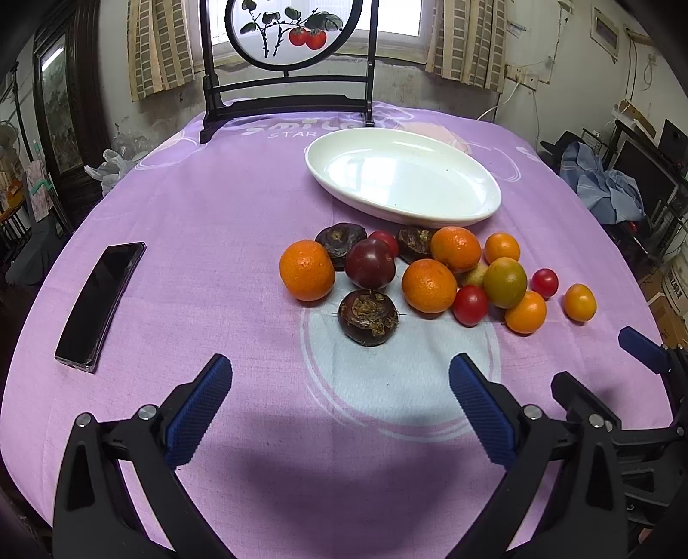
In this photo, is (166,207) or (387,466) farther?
(166,207)

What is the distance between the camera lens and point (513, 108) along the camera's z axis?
852 mm

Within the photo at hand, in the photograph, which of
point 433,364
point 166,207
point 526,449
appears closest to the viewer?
point 526,449

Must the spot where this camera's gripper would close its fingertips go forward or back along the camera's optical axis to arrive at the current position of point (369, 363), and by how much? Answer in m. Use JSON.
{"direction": "forward", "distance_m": 0.045}

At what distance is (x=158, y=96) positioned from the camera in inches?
32.46

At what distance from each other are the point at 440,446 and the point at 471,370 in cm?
8.4

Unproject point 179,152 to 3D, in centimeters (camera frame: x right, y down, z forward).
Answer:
(-31.4, -25.6, 39.9)

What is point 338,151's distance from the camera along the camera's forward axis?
1.157 feet

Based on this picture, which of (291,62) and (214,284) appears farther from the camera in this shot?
(291,62)

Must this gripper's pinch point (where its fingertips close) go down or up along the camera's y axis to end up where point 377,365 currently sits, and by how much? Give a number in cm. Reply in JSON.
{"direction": "down", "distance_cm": 2.2}

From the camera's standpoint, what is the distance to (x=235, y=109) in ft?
1.51

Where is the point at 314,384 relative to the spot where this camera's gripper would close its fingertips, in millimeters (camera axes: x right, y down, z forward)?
(-17, 32, 34)

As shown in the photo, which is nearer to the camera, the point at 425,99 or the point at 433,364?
the point at 433,364

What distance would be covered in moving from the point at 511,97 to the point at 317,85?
2.973 ft

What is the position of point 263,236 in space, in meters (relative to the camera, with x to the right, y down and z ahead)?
(-0.076, -0.047, 0.252)

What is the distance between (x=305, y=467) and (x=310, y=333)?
0.10 m

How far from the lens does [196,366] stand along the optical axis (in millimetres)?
167

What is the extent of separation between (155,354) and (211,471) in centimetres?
10.2

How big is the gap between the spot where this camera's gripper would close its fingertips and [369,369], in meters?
0.05

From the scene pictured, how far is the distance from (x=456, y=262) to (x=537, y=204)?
0.28m

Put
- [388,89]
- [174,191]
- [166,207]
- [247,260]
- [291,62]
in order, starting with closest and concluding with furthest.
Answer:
[247,260] → [166,207] → [174,191] → [291,62] → [388,89]

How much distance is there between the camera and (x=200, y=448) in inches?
5.11

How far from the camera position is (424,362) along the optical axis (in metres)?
0.18

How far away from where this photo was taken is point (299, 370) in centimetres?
17.1

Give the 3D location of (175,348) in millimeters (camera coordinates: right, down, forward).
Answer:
(-129, 51, 174)

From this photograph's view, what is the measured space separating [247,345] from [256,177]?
241 mm

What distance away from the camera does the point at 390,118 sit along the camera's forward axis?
0.50 metres
